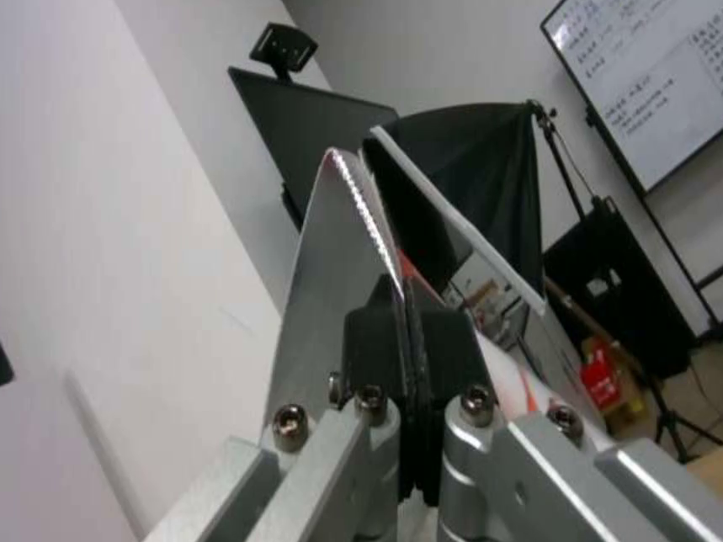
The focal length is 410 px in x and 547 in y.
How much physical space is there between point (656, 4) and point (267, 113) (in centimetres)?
199.9

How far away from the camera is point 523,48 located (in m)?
2.331

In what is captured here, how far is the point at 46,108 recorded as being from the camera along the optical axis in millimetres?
1131

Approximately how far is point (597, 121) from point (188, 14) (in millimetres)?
1948

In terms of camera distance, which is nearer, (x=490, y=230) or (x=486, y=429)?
(x=486, y=429)

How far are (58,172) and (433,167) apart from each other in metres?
1.081

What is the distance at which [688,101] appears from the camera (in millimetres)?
1921

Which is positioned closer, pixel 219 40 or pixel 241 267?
pixel 241 267

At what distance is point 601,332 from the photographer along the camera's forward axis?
2.414 metres

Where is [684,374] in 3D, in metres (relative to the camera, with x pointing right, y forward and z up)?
(1.803, 2.216, -0.432)

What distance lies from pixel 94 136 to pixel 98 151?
0.093 feet

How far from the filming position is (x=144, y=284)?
1.102 m

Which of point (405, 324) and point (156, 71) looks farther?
point (156, 71)

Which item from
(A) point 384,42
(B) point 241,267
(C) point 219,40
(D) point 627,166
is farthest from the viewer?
(A) point 384,42

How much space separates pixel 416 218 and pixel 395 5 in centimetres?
178.2

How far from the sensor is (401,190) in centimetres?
121.3

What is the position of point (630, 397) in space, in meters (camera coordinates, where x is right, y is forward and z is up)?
(1.442, 2.130, -0.509)

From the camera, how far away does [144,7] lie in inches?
40.68

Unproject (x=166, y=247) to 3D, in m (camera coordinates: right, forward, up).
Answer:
(-0.497, 1.045, 0.043)

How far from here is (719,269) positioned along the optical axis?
212.0 cm

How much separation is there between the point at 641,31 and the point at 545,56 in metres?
0.464

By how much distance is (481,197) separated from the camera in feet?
4.108

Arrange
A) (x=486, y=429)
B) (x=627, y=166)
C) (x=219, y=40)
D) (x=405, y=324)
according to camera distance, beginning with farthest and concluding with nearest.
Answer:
(x=627, y=166)
(x=219, y=40)
(x=405, y=324)
(x=486, y=429)
